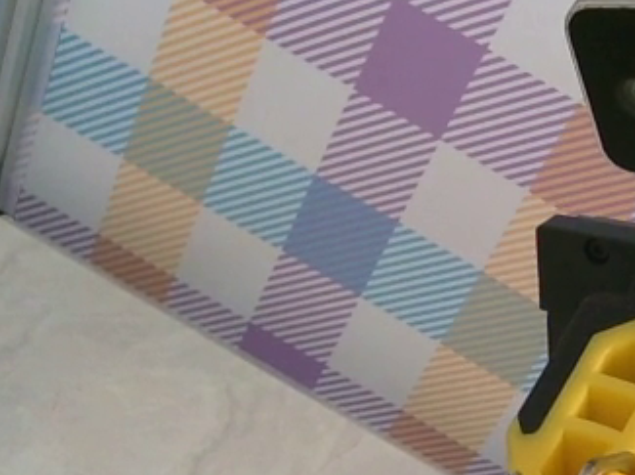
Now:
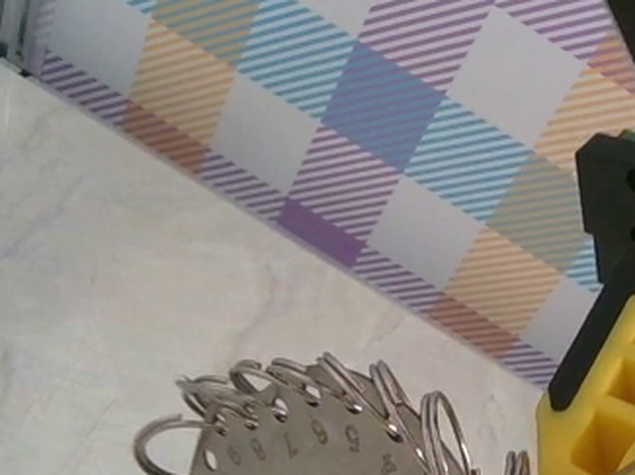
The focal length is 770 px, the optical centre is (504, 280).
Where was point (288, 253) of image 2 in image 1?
[248, 376]
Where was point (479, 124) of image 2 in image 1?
[431, 248]
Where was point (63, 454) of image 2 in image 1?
out of view
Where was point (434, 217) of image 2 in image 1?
[392, 337]
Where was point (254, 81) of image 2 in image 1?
[219, 213]
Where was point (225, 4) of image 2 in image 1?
[192, 145]
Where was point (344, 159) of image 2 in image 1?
[304, 284]
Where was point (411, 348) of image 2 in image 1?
[369, 466]
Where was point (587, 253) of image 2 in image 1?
[539, 366]
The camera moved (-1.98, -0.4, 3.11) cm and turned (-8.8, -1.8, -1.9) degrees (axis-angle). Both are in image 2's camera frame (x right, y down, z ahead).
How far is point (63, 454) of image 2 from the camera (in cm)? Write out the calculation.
Match in image 1: out of view, so can't triangulate
Estimated depth: about 44.1 cm
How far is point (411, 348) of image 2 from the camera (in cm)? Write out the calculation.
Match in image 1: (369, 466)
Lens distortion: small
Corrected for the turn = (369, 466) rotated by (8.8, 1.8, 1.9) degrees = (393, 340)
Disparity in x = 393 - 411 = -18 px
Pixels from centre = 393 - 504 = -111 px
Depth = (focal length * move right - pixels from centre * move ahead) / disparity = (770 * (-1.98) - (-111) * 3.11) / (-18) = (-1524.6 - (-345.21)) / (-18) = -1179.39 / (-18) = 65.5 cm
